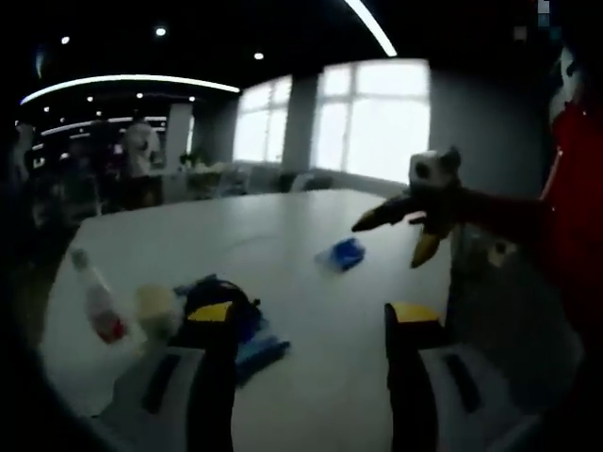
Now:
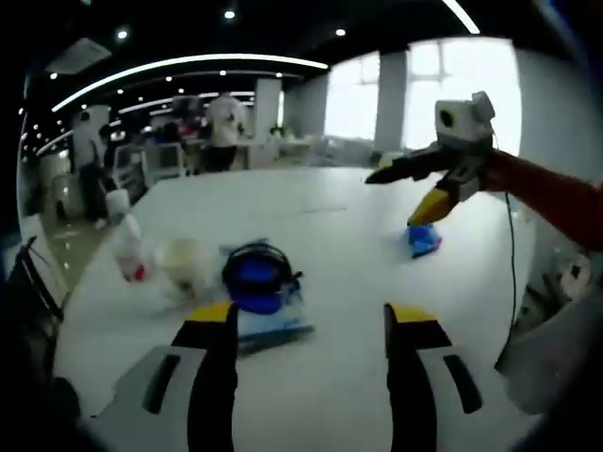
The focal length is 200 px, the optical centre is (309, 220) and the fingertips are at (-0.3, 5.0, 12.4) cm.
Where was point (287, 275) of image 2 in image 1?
[246, 304]
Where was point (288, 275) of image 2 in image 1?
[247, 304]
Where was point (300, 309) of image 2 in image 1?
[269, 332]
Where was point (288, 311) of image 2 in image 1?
[260, 336]
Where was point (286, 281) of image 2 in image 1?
[250, 310]
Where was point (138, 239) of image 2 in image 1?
[109, 294]
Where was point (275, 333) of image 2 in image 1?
[256, 356]
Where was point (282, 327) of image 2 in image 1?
[259, 349]
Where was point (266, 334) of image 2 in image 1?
[249, 360]
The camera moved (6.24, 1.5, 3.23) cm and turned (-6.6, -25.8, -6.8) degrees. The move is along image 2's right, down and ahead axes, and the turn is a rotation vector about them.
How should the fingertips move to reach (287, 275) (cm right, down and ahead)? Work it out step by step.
In image 1: (246, 304)
Lens distortion: too large to triangulate
Depth: about 29.1 cm
Right of the camera: about -3.2 cm
Down from the camera: about 8.2 cm
Offset = (right, down, depth) - fingertips = (-3.2, 8.2, 29.1) - (-0.3, 5.0, 12.4) = (-2.9, 3.2, 16.7) cm
Between the fingers? no
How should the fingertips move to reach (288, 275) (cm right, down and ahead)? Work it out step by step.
In image 1: (247, 304)
Lens distortion: too large to triangulate
Depth: about 29.1 cm
Right of the camera: about -3.1 cm
Down from the camera: about 8.2 cm
Offset = (right, down, depth) - fingertips = (-3.1, 8.2, 29.1) - (-0.3, 5.0, 12.4) = (-2.8, 3.2, 16.7) cm
Between the fingers? no
